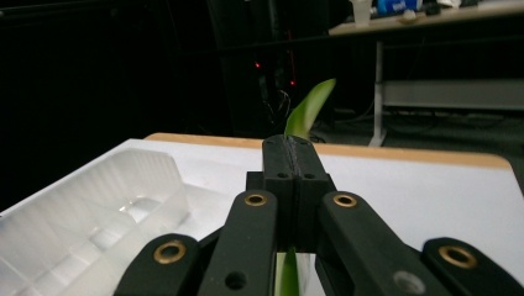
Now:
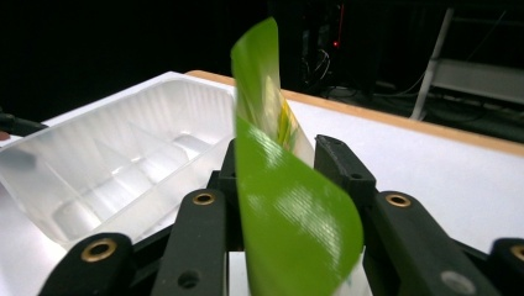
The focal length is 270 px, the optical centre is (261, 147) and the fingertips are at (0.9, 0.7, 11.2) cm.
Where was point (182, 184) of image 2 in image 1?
[132, 245]
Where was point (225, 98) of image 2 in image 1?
[167, 160]
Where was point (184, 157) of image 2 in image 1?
[133, 221]
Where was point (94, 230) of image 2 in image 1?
out of view
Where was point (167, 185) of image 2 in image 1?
[118, 249]
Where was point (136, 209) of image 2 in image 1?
[88, 277]
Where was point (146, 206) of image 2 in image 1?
[98, 273]
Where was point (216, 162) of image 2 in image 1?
[168, 216]
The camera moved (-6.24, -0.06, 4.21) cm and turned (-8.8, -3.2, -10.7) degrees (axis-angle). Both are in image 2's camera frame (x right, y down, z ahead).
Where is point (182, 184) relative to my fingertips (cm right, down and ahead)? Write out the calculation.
In image 1: (132, 245)
Lens distortion: small
Without the rotation = (132, 245) rotated by (8.8, 3.2, 10.7) degrees = (143, 176)
Disparity in x = 143 - 182 = -39 px
Pixels from centre = 143 - 261 = -118 px
Depth = (focal length × move right - pixels from centre × move ahead) / disparity = (270 × (-6.24) - (-118) × 4.21) / (-39) = (-1684.8 - (-496.78)) / (-39) = -1188.02 / (-39) = 30.5 cm
Right of the camera = (x - centre x) × depth / focal length = (182 - 261) × 30.5 / 270 = -8.9 cm
Down from the camera = (y - centre y) × depth / focal length = (184 - 147) × 30.5 / 270 = 4.2 cm
Offset = (right, down, depth) - fingertips = (-8.9, 4.2, 30.5) - (0.9, 0.7, 11.2) = (-9.8, 3.5, 19.3) cm
Would closing now pinch that exact spot? no
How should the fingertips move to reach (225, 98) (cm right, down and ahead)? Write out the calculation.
In image 1: (167, 160)
Lens distortion: small
Without the rotation = (167, 160) rotated by (8.8, 3.2, 10.7) degrees = (186, 103)
Disparity in x = 186 - 225 = -39 px
Pixels from centre = 186 - 261 = -75 px
Depth = (focal length × move right - pixels from centre × move ahead) / disparity = (270 × (-6.24) - (-75) × 4.21) / (-39) = (-1684.8 - (-315.75)) / (-39) = -1369.05 / (-39) = 35.1 cm
Right of the camera ≈ -4.7 cm
Down from the camera ≈ -6.5 cm
Offset = (right, down, depth) - fingertips = (-4.7, -6.5, 35.1) - (0.9, 0.7, 11.2) = (-5.6, -7.2, 23.9) cm
Would closing now pinch that exact spot? no
